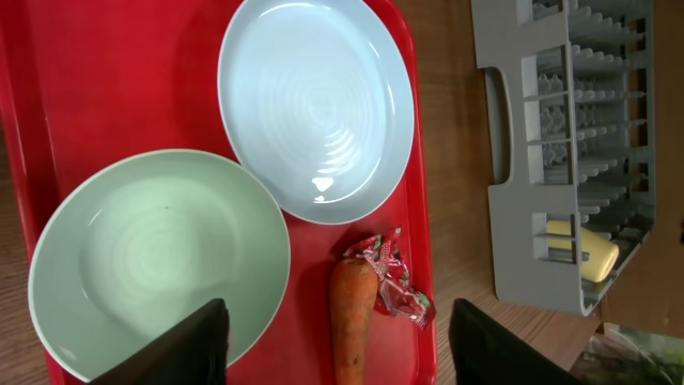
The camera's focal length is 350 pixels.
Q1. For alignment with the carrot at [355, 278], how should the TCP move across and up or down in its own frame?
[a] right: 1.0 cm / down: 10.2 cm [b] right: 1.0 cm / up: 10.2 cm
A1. a

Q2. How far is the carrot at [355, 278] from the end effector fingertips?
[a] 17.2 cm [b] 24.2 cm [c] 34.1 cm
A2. a

